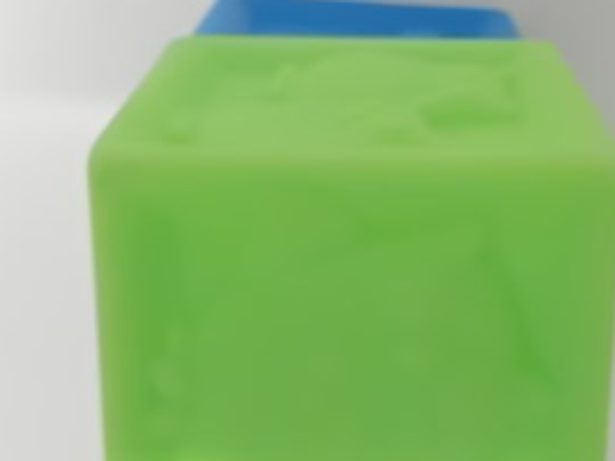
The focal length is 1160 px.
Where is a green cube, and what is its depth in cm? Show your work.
Pixel: (358, 238)
Opposite edges: (99, 320), (610, 330)
Span in the image = √((610 - 99)² + (330 - 320)²) = 511 px
Actual span ≈ 5.3 cm
Depth = focal length × actual span / span in the image = 1160 × 5.3 / 511 = 12.0 cm
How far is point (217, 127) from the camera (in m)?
0.123
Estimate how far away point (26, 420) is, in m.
0.240
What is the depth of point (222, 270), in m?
0.117
